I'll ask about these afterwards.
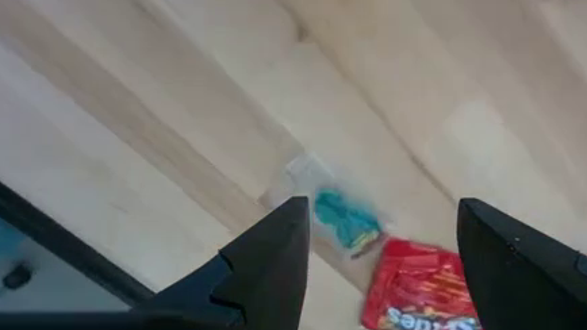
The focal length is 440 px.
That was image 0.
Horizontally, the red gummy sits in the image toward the right.
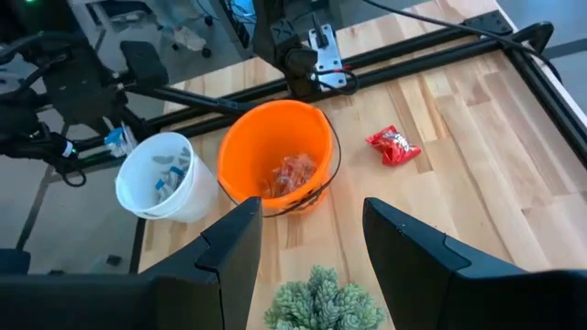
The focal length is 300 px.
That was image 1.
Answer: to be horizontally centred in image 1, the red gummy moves left.
